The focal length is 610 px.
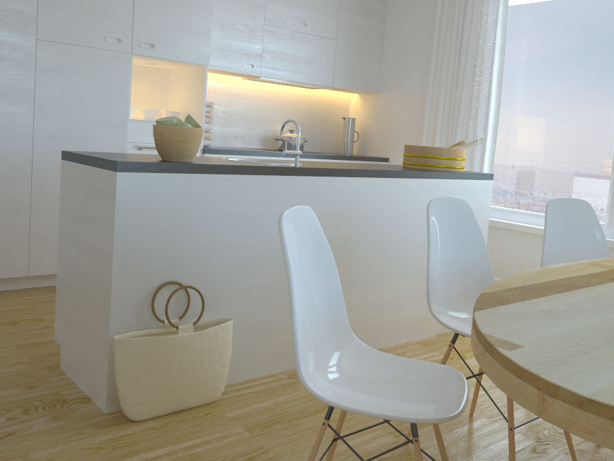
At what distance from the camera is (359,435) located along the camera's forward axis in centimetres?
234

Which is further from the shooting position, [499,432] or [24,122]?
[24,122]

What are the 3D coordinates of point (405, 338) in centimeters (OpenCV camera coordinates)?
(55, 59, 344)

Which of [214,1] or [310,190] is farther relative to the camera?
[214,1]

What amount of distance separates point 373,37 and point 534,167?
1.96 meters

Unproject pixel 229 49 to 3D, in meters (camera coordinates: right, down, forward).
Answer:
(-0.61, -1.41, 4.68)

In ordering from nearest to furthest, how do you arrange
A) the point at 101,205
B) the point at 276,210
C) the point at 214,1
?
the point at 101,205 → the point at 276,210 → the point at 214,1

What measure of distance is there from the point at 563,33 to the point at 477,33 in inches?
26.1

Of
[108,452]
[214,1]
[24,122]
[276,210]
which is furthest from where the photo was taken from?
[214,1]

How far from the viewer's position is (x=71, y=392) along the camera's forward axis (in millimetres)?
2500

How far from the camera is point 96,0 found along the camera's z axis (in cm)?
378

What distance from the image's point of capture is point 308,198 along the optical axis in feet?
9.23

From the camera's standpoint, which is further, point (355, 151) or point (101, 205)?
point (355, 151)

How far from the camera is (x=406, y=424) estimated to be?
8.04 feet

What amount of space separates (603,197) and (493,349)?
367cm

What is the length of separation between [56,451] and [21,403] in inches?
16.4

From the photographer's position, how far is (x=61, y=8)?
3.66 m

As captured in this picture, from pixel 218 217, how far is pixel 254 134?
3.03m

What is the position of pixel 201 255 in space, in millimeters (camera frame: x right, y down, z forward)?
(-428, 99, 2493)

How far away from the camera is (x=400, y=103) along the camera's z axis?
5.61 m

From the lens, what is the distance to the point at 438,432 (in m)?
1.72

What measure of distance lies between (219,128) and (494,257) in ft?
8.24

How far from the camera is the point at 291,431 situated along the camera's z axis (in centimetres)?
232
